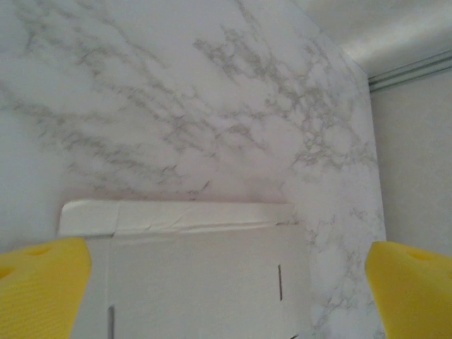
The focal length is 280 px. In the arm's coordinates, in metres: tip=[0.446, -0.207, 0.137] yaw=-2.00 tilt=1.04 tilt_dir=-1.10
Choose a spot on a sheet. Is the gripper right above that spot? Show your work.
Sheet: pixel (197, 275)
Going straight down, the gripper lands at: (89, 242)
Offset right in the image ≈ 0.093 m
Offset up in the image ≈ -0.029 m
Image right, in the arm's axes = (cos(yaw), sin(yaw)) = (cos(-2.00), sin(-2.00)) = (-0.416, -0.909)
Image up, in the arm's axes = (-sin(yaw), cos(yaw)) = (0.909, -0.416)
Move = offset right · image right + offset up · image up = 0.093 · (-0.416, -0.909) + (-0.029) · (0.909, -0.416) = (-0.065, -0.072) m
New position = tip + move = (0.446, -0.207) + (-0.065, -0.072) = (0.381, -0.279) m
Length of the move = √((-0.065)² + (-0.072)²) = 0.097 m
Lined up (within 0.02 m)? 0.097 ≥ 0.02, so no
